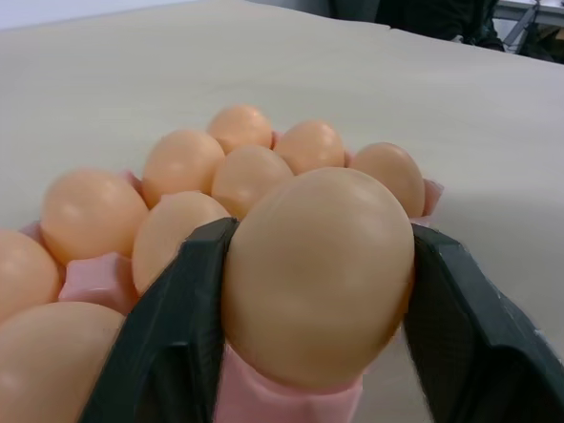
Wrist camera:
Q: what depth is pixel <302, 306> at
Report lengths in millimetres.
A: 74
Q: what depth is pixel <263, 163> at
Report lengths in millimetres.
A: 175
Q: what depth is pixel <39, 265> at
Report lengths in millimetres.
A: 125
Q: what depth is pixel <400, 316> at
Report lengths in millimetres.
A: 81
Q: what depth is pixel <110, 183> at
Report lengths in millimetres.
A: 155
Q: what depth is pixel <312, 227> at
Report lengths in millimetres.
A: 77
